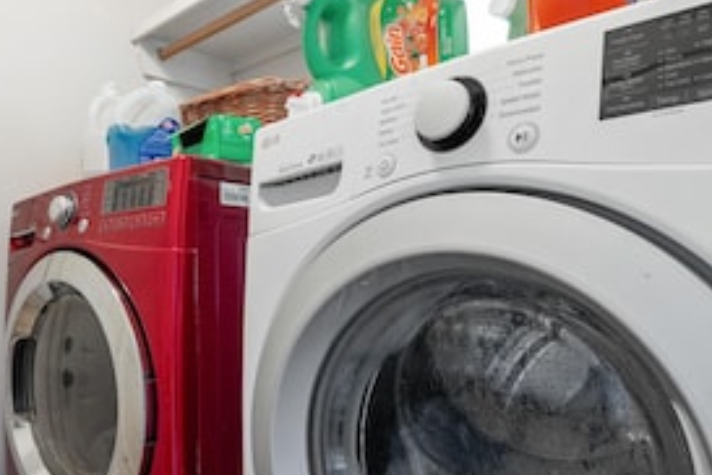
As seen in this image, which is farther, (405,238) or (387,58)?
(387,58)

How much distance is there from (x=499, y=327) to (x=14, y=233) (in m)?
1.04

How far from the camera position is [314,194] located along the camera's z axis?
2.41ft

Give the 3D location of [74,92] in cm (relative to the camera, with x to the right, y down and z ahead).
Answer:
(-71, -37, 160)

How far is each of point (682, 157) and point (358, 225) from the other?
0.26 m

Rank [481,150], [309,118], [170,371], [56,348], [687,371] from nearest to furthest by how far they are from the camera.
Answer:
1. [687,371]
2. [481,150]
3. [309,118]
4. [170,371]
5. [56,348]

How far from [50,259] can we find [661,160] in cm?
97

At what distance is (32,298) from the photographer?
119cm

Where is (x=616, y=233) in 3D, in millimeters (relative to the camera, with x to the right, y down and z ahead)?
(176, 3, 554)

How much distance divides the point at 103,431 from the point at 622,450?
80 cm

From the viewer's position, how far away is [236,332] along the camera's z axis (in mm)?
997

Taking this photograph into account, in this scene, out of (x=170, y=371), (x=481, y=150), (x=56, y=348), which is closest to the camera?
(x=481, y=150)

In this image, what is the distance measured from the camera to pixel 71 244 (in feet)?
3.61

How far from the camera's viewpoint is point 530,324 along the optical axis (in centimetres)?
70

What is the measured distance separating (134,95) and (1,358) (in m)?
0.70

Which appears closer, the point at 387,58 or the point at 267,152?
the point at 267,152

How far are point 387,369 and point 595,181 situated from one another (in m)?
0.31

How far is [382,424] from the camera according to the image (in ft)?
2.58

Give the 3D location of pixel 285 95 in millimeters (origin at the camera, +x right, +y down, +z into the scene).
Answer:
(-155, -279, 1387)

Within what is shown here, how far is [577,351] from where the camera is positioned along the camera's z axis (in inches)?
26.7

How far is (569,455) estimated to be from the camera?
0.70 metres

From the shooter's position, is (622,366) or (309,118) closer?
(622,366)

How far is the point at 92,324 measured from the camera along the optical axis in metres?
1.12
